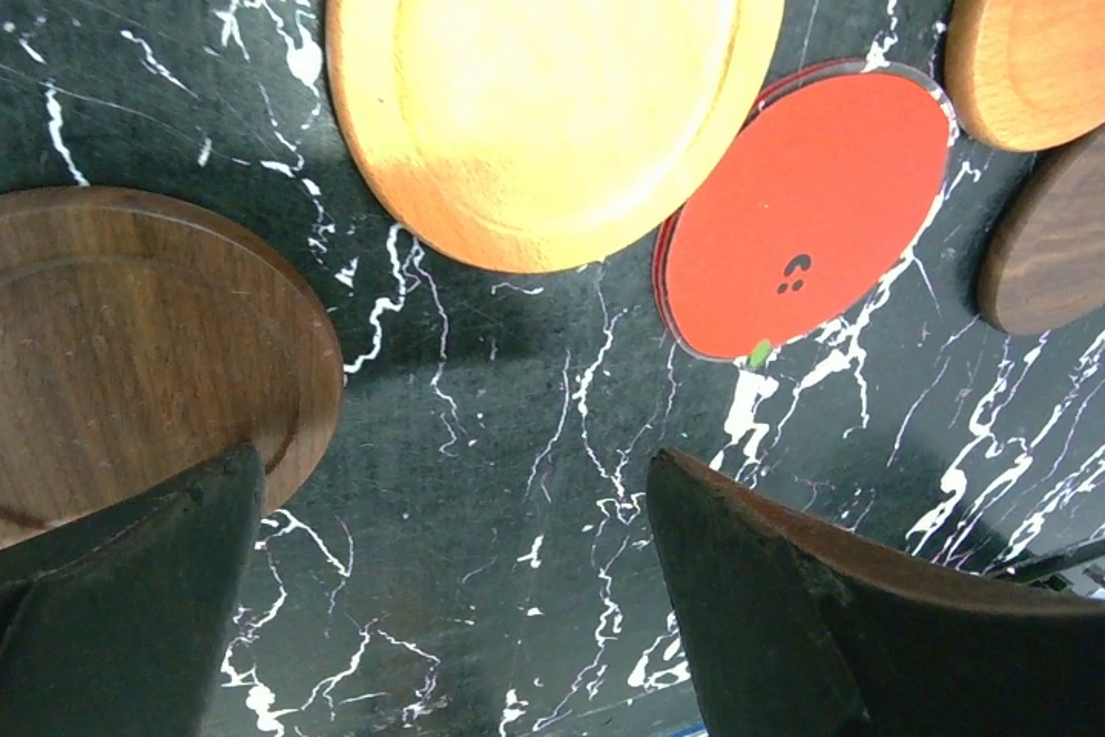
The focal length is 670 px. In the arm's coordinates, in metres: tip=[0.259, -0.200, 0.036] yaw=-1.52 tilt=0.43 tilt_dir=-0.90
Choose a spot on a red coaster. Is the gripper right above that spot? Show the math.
Red coaster: pixel (801, 218)
Spot straight below the gripper: (422, 398)
Gap right in the image ≈ 0.102 m
Gap up in the image ≈ 0.035 m
Image right, in the arm's axes = (cos(yaw), sin(yaw)) = (cos(-1.52), sin(-1.52)) = (0.051, -0.999)
Image up, in the arm's axes = (-sin(yaw), cos(yaw)) = (0.999, 0.051)
Move = gap right × image right + gap up × image up = 0.102 × (0.051, -0.999) + 0.035 × (0.999, 0.051) = (0.040, -0.100) m
Goal = tip + move = (0.259, -0.200) + (0.040, -0.100) = (0.299, -0.300) m
Distance to move = √(0.040² + (-0.100)²) = 0.108 m
Lined up (within 0.02 m)? 0.108 ≥ 0.02, so no
